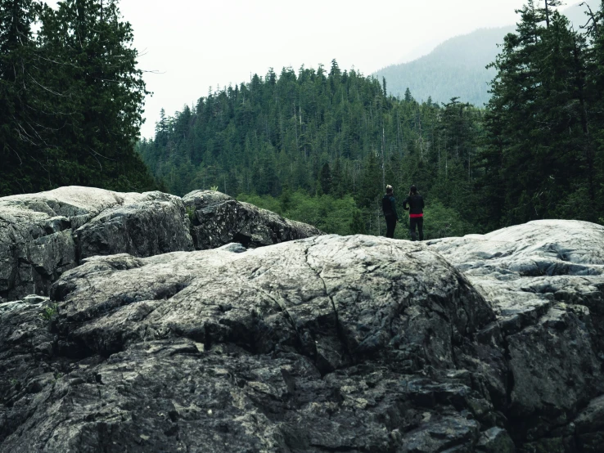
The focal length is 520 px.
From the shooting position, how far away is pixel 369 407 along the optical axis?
691cm

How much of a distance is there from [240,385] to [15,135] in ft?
78.4

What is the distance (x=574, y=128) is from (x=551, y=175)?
3.57m

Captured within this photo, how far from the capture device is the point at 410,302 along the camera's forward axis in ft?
26.2

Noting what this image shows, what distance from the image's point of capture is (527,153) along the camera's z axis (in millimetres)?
37281

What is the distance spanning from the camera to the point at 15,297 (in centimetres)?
1184

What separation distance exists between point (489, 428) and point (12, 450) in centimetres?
601

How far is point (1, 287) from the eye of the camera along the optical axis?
11672 millimetres

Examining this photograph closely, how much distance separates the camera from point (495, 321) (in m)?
8.70

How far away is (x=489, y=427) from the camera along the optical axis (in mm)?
7270

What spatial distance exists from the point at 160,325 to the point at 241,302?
124 cm

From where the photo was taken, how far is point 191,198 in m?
19.9

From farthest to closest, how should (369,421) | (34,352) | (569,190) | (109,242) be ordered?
(569,190) → (109,242) → (34,352) → (369,421)

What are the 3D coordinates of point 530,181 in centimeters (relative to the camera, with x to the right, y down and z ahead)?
(1600, -318, 3644)

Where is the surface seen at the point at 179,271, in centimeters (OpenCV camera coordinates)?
(-219, 81, 931)

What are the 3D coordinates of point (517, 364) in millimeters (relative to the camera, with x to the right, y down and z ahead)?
(3393, 2170, 8195)

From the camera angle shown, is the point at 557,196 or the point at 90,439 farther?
the point at 557,196

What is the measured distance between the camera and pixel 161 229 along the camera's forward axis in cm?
1553

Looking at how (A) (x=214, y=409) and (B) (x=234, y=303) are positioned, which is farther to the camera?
(B) (x=234, y=303)

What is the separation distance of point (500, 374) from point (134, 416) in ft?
17.6

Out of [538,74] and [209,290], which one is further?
[538,74]

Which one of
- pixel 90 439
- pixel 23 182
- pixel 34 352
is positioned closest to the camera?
pixel 90 439

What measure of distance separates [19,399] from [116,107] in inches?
1165
